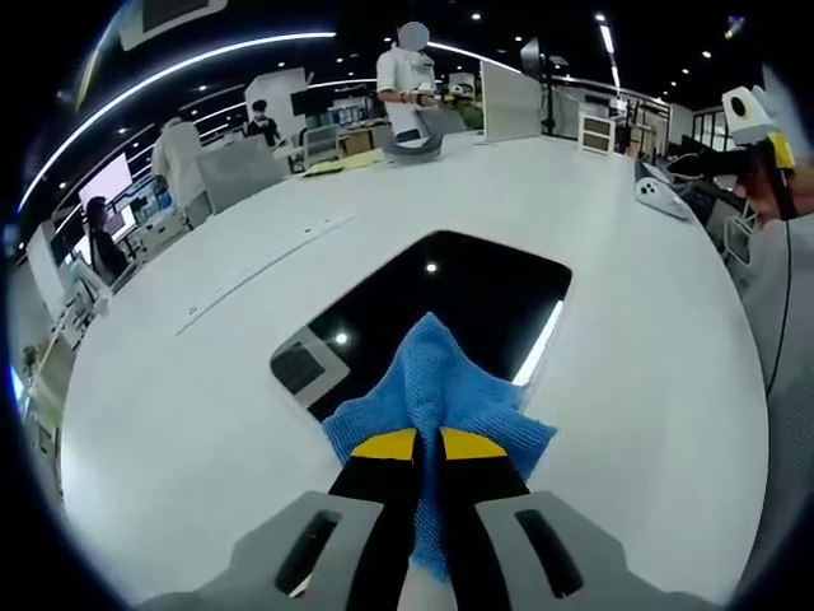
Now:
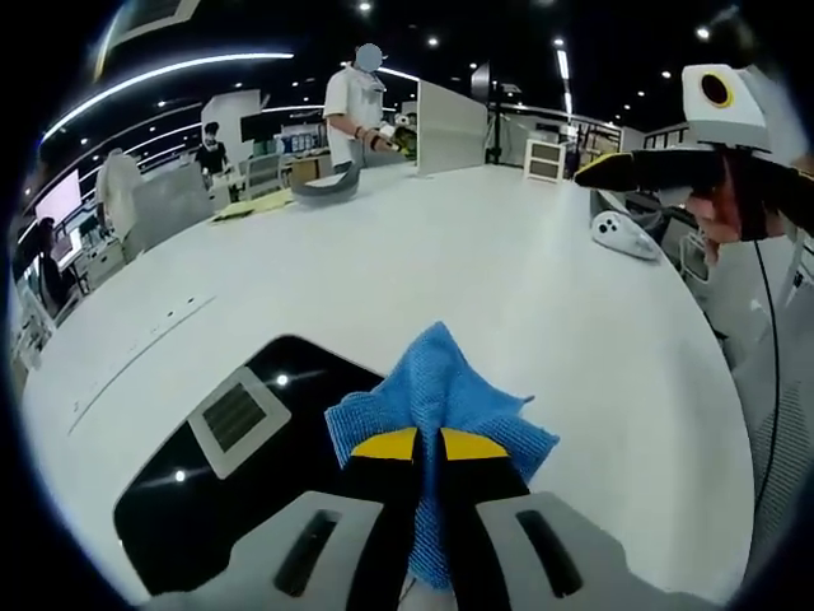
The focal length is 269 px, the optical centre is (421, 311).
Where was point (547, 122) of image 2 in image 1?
[596, 95]
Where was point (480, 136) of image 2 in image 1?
[535, 110]
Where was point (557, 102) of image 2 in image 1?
[605, 76]
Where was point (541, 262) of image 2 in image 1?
[596, 208]
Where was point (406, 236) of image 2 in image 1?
[496, 185]
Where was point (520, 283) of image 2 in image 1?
[583, 217]
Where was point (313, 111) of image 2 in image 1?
[359, 85]
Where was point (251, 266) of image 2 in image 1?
[373, 201]
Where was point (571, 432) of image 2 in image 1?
[623, 288]
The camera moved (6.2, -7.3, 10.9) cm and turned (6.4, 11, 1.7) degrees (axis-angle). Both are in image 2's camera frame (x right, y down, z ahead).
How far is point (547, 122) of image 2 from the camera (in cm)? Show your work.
In image 1: (596, 95)
Lens distortion: too large to triangulate
Estimated depth ≈ 471.3 cm
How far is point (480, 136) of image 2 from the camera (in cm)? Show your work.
In image 1: (535, 110)
Lens distortion: too large to triangulate
Estimated depth ≈ 117.2 cm
